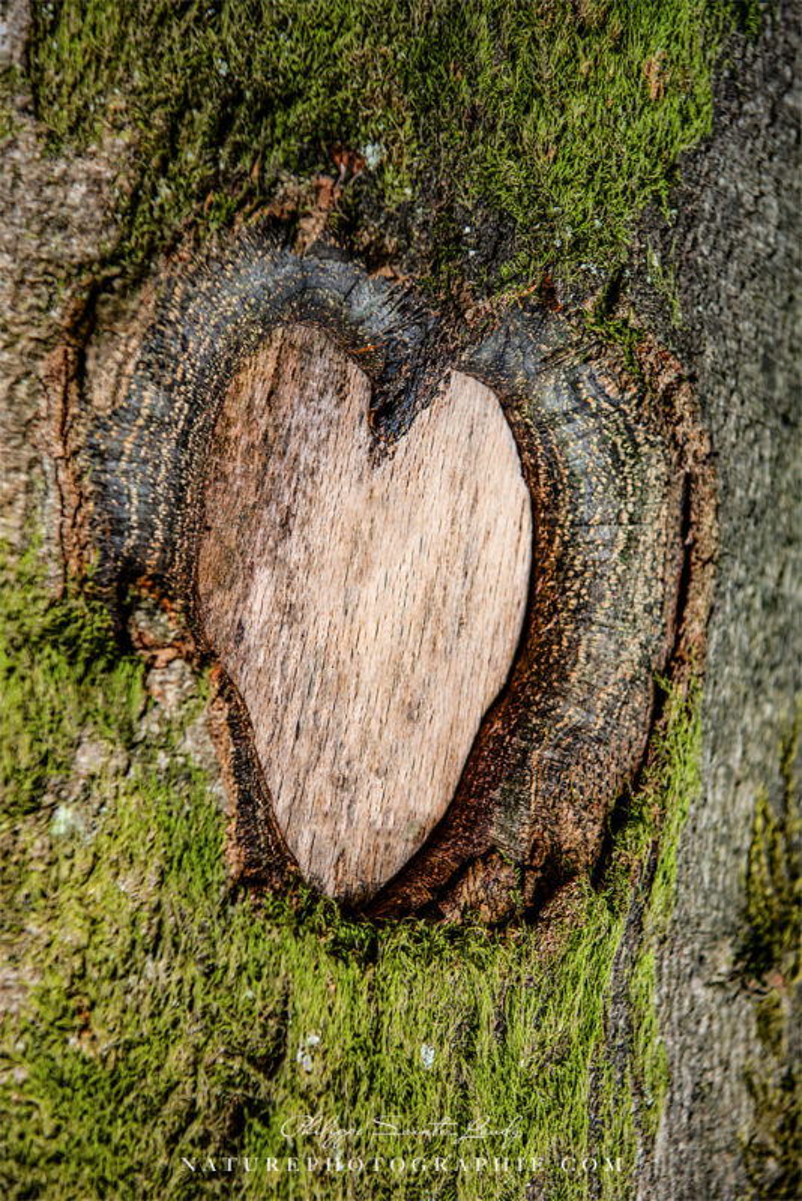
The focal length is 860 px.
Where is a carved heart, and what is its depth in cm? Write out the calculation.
Position in the image: (359, 596)
Endpoints: (323, 335), (373, 893)
Apparent size = sqrt((373 - 323)**2 + (893 - 335)**2) = 560 px
True size ~ 14.0 cm
Distance from the camera = focal length * true size / apparent size = 860 * 14.0 / 560 = 21.5 cm
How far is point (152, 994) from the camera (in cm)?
17.1
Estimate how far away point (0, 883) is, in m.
0.159
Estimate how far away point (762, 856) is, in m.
0.227
